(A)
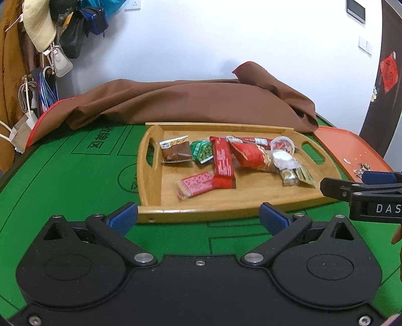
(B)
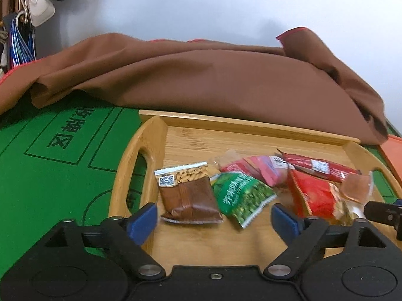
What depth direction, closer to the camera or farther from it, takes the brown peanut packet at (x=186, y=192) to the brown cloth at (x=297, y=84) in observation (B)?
farther
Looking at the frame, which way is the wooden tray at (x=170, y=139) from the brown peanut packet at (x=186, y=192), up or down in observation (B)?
up
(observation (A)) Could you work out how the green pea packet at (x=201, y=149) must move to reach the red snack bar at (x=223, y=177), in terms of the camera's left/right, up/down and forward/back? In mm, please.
32 to the right, 45 down, 41 back
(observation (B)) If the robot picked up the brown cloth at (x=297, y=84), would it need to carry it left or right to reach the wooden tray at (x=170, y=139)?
left
